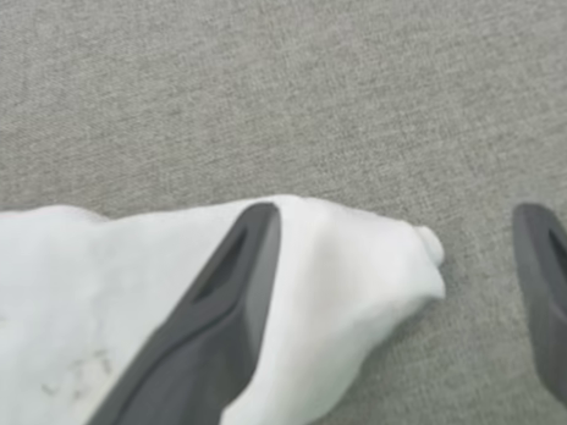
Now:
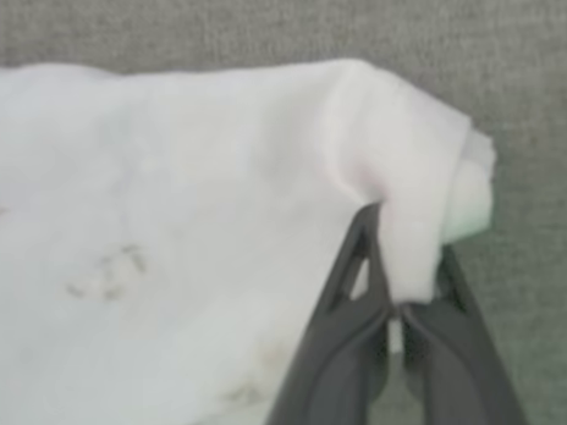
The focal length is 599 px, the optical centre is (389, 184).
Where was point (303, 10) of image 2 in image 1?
[231, 150]
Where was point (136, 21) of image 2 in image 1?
[107, 175]
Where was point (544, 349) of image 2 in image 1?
[442, 362]
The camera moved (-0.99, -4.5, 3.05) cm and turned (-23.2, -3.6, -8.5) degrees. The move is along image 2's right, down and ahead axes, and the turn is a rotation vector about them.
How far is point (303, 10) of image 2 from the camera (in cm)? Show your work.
Same point in image 1: (231, 150)
Lens distortion: small
Without the rotation = (231, 150) rotated by (23.2, 3.6, 8.5) degrees = (281, -135)
Parallax in y = -135 - 10 = -145 px
Pixels from centre = -135 - 184 = -319 px
Depth = (focal length · move down - pixels from centre · move ahead) / parallax = (599 · (-4.5) - (-319) · 3.05) / (-145) = (-2695.5 - (-972.95)) / (-145) = -1722.55 / (-145) = 11.9 cm
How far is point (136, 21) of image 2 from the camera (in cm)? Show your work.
Same point in image 1: (107, 175)
Lens distortion: small
Without the rotation = (107, 175) rotated by (23.2, 3.6, 8.5) degrees = (148, -123)
Parallax in y = -123 - 21 = -144 px
Pixels from centre = -123 - 184 = -307 px
Depth = (focal length · move down - pixels from centre · move ahead) / parallax = (599 · (-4.5) - (-307) · 3.05) / (-144) = (-2695.5 - (-936.35)) / (-144) = -1759.15 / (-144) = 12.2 cm
